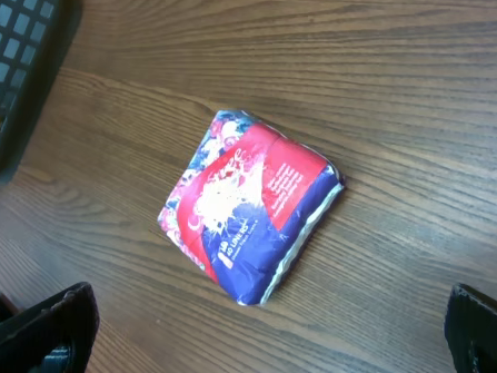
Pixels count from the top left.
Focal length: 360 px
I'm wondering whether the purple package is less wide than 4 inches. (Y/N)
N

How much distance separates the camera from the purple package (inches)?
about 11.2 inches

